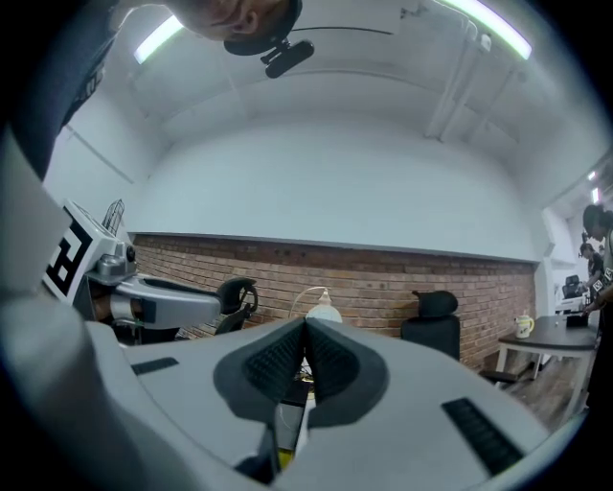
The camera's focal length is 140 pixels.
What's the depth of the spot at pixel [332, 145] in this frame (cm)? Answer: 109.0 cm
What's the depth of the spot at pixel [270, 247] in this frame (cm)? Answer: 100.2 cm
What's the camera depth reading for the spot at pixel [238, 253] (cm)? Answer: 101.3 cm
